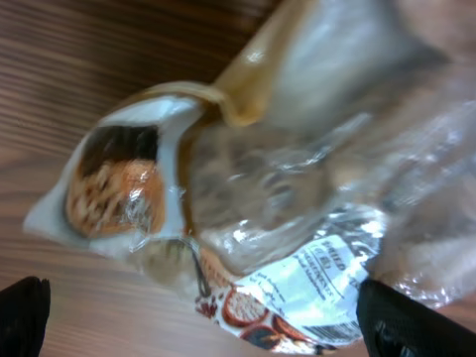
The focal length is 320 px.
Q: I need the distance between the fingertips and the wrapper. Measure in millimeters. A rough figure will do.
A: 49
